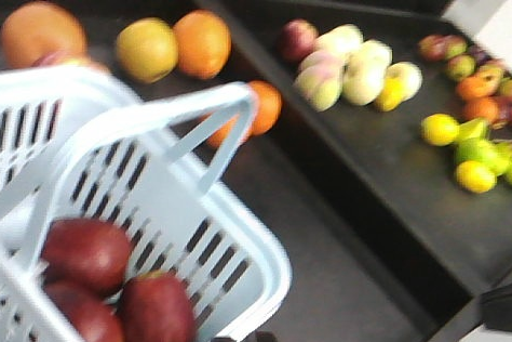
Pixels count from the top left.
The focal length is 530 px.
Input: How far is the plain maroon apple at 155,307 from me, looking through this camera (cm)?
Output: Maybe 44.2 centimeters.
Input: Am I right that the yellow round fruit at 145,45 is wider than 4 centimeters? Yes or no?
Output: yes
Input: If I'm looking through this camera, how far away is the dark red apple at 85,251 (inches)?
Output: 17.6 inches or so.
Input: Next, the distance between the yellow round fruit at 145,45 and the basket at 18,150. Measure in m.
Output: About 0.332 meters, straight-line.
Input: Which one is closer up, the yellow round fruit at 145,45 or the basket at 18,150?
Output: The basket, by the look of it.
